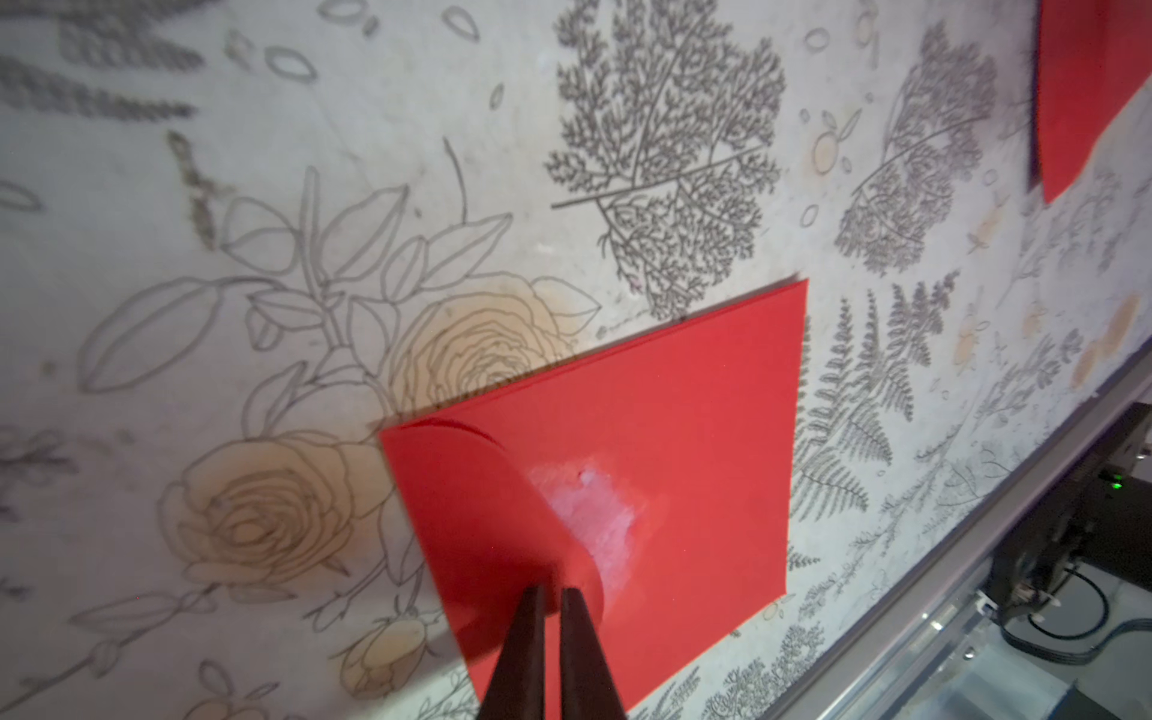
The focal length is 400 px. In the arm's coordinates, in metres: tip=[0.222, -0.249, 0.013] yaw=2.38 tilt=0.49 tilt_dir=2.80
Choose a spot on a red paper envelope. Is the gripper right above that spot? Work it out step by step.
Red paper envelope: at (605, 478)
Where the gripper would land: (560, 598)
Gap right in the image ≈ 0.012 m
Gap up in the image ≈ 0.027 m
Image right, in the arm's axes = (cos(yaw), sin(yaw)) = (cos(2.38), sin(2.38)) = (-0.724, 0.690)
Image up, in the arm's axes = (-sin(yaw), cos(yaw)) = (-0.690, -0.724)
Move = gap right * image right + gap up * image up = 0.012 * (-0.724, 0.690) + 0.027 * (-0.690, -0.724) = (-0.027, -0.011) m
Goal = tip + move = (0.222, -0.249) + (-0.027, -0.011) = (0.195, -0.260) m
Length of the move = sqrt((-0.027)^2 + (-0.011)^2) = 0.029 m
Lined up (within 0.02 m)? 0.029 >= 0.02, so no
